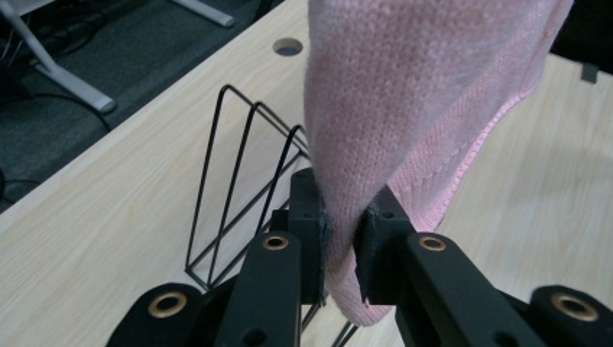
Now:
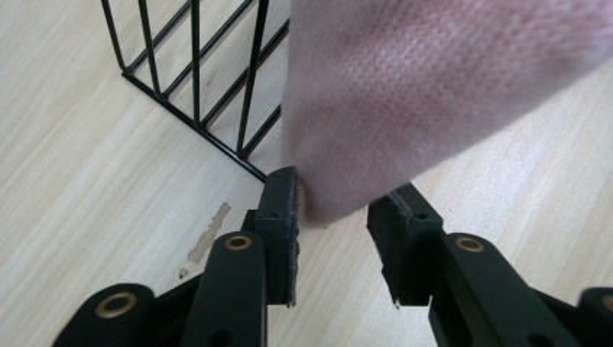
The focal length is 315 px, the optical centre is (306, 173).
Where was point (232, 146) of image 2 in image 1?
hidden
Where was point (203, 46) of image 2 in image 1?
[237, 252]
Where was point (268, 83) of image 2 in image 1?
hidden
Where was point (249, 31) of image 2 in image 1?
hidden
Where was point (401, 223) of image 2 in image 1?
on the gripper
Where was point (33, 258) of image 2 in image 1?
out of view
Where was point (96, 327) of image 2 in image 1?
on the gripper
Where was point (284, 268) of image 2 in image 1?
on the gripper
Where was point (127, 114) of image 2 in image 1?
hidden
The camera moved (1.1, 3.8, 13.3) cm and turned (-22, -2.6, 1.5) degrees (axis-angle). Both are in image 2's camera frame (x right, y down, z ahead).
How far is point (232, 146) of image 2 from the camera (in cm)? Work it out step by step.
Same point in image 1: hidden, so can't triangulate
Depth ≈ 19.6 cm
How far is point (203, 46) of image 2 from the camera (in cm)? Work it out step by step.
Same point in image 1: (237, 252)
Lens distortion: small
Without the rotation = (237, 252) rotated by (22, 2.6, -1.5) degrees = (254, 131)
Parallax in y = 131 - 46 = 85 px
Pixels from centre = 131 - 173 = -42 px
Depth = (focal length × move down - pixels from centre × move ahead) / parallax = (315 × 3.8 - (-42) × 13.3) / 85 = (1197 - (-558.6)) / 85 = 1755.6 / 85 = 20.7 cm
